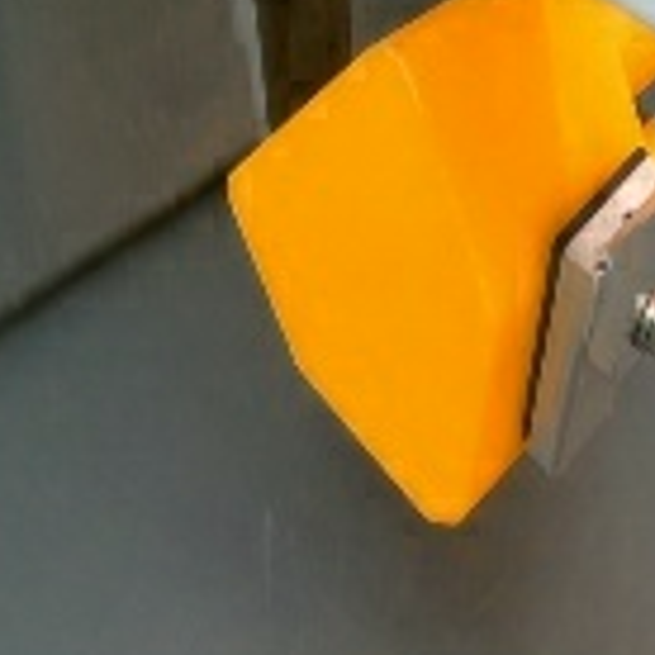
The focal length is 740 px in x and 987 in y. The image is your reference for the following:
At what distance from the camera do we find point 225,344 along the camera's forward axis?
226mm

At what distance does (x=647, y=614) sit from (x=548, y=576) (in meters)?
0.026

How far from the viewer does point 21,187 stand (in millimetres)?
226

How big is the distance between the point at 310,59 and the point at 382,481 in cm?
8.5

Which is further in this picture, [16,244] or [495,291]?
[16,244]

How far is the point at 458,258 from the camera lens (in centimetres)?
11.7

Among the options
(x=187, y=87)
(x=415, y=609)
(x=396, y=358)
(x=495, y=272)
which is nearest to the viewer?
(x=495, y=272)

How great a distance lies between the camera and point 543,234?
0.393ft

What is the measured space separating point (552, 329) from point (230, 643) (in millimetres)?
102

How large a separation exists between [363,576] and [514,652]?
4.0 centimetres

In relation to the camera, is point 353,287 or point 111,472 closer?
point 353,287

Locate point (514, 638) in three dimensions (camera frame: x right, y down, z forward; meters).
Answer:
(0.046, 0.058, 0.175)

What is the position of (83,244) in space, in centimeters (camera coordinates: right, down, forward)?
(-7.4, -1.8, 23.4)

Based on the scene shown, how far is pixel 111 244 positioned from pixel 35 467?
0.060 meters

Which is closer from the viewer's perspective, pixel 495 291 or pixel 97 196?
pixel 495 291

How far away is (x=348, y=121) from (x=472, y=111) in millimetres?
20

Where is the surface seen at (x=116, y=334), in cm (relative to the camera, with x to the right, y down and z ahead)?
(-6.3, 0.2, 22.9)

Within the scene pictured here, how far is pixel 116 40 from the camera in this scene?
0.780 ft

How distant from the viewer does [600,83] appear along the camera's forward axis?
0.130 metres

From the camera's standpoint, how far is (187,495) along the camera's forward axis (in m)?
0.199

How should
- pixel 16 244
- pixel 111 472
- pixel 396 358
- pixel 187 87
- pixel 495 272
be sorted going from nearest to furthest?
1. pixel 495 272
2. pixel 396 358
3. pixel 111 472
4. pixel 16 244
5. pixel 187 87

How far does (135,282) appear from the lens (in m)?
0.239

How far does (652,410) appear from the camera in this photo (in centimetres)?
20.8
